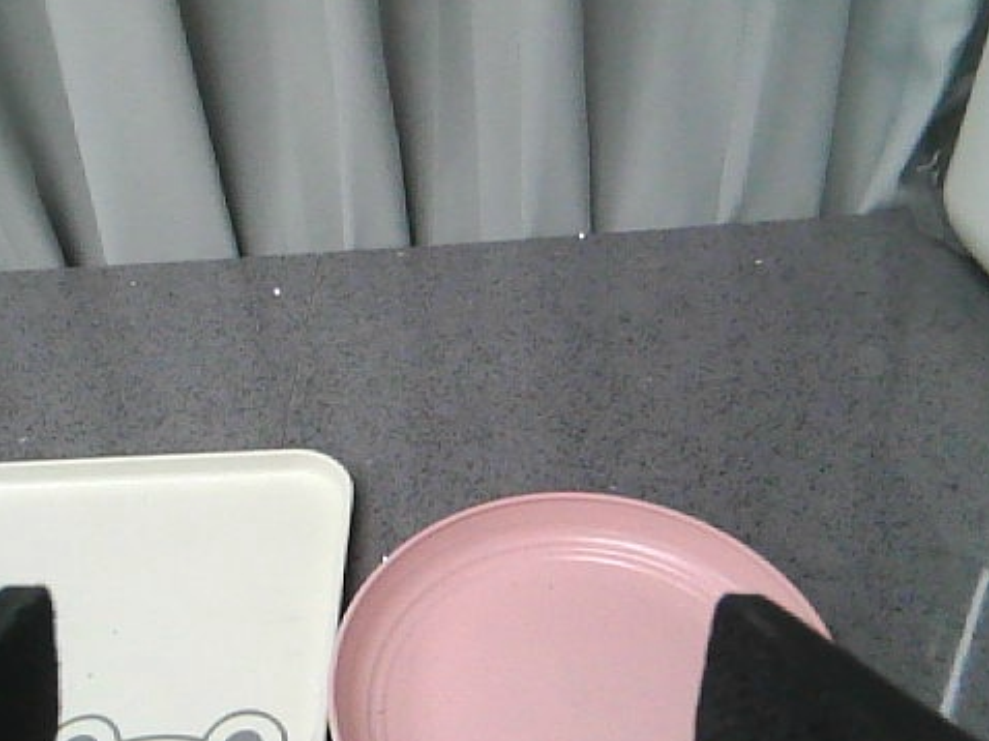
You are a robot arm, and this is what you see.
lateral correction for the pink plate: Right: 5.6 centimeters.
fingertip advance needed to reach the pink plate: 25.4 centimeters.
